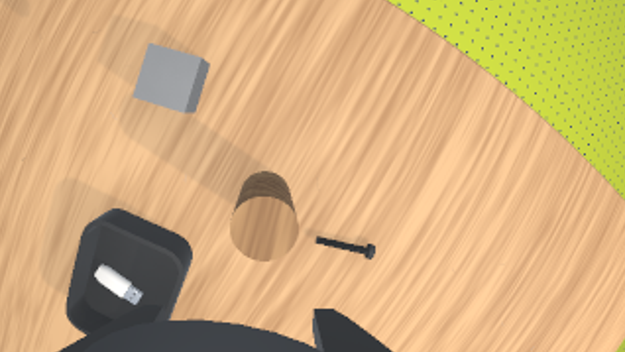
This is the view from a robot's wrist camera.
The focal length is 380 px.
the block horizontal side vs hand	left
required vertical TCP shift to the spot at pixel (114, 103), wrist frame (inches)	up: 2.7
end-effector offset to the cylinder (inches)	right: 0.2, then up: 0.3, then forward: 3.5
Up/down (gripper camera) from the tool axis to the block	up
